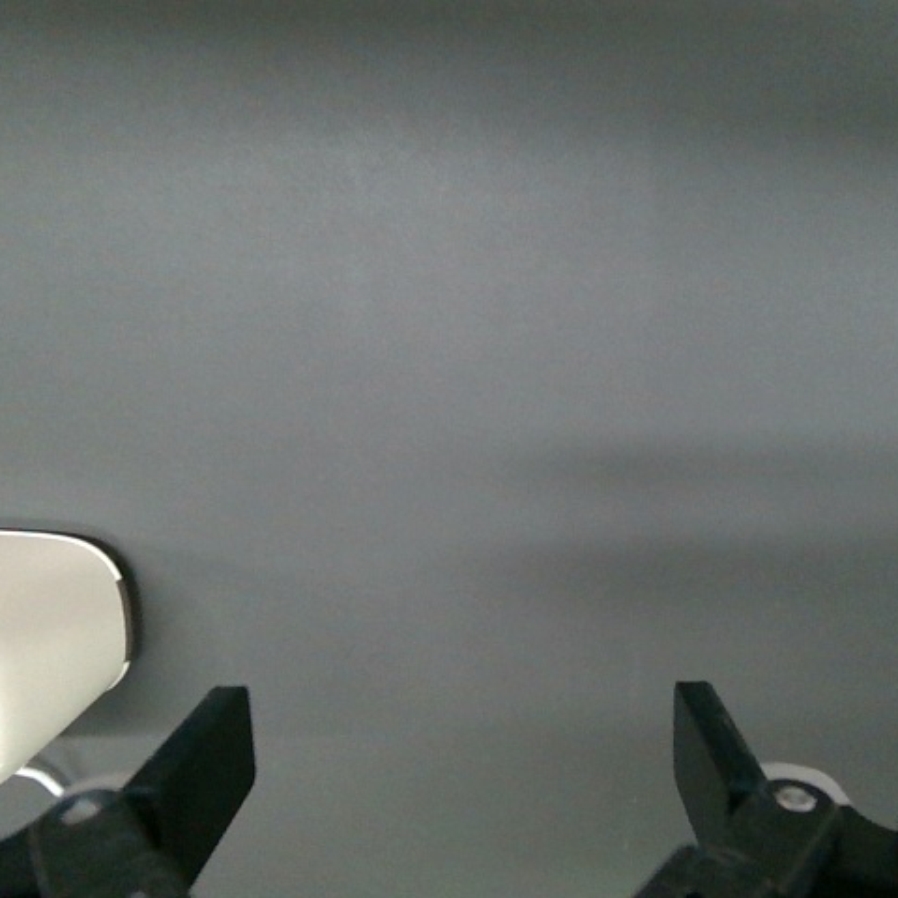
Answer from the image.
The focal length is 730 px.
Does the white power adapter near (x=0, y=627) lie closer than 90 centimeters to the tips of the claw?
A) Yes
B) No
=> A)
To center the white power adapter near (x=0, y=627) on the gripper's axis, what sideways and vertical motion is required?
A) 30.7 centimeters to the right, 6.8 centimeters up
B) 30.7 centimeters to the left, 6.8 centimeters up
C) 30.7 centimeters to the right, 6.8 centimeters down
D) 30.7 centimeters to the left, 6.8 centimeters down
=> D)
